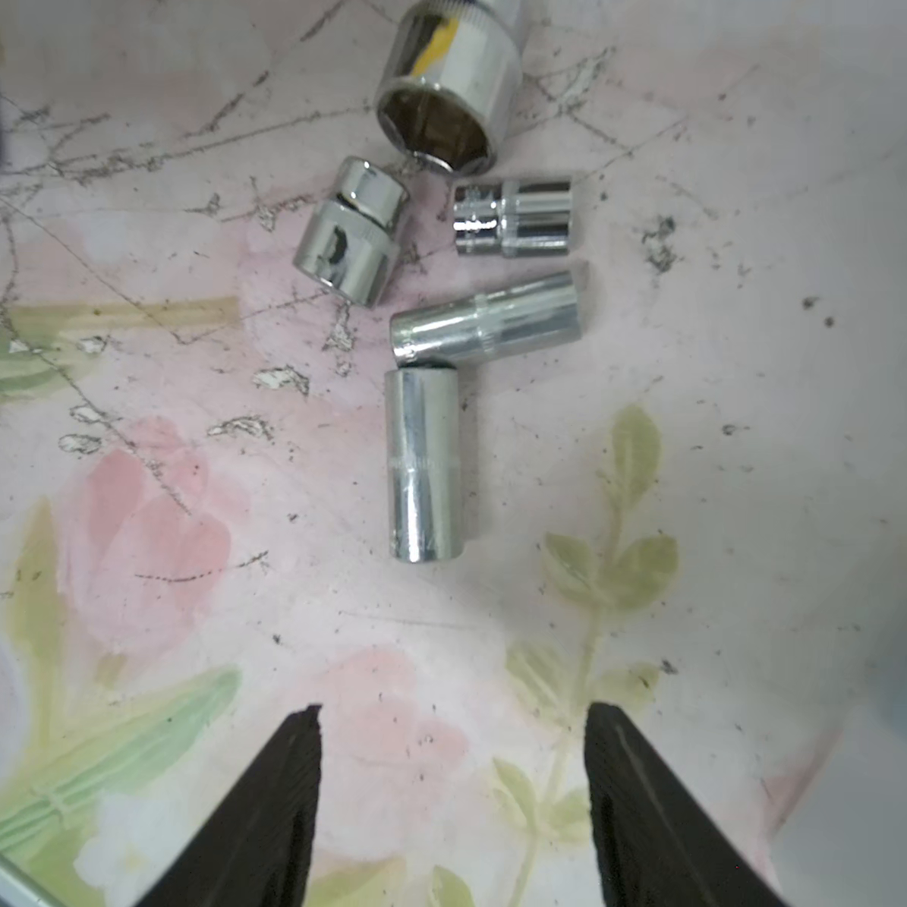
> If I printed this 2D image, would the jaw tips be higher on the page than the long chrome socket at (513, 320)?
no
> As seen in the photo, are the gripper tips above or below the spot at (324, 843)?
above
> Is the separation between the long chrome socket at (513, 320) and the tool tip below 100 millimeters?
yes
